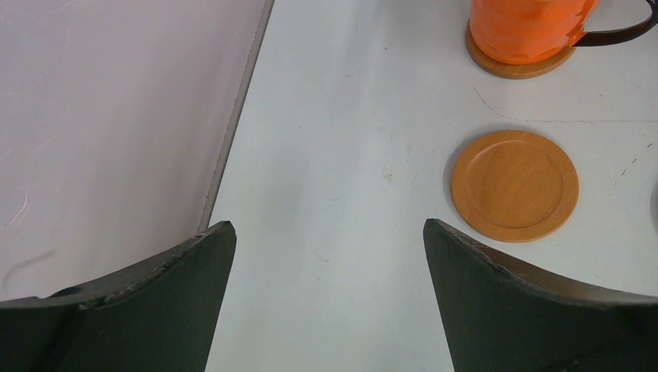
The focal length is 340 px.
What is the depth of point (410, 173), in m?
0.290
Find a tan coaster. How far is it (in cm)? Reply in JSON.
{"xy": [514, 177], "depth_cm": 26.0}
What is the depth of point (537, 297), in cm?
6.8
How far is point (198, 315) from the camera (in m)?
0.109
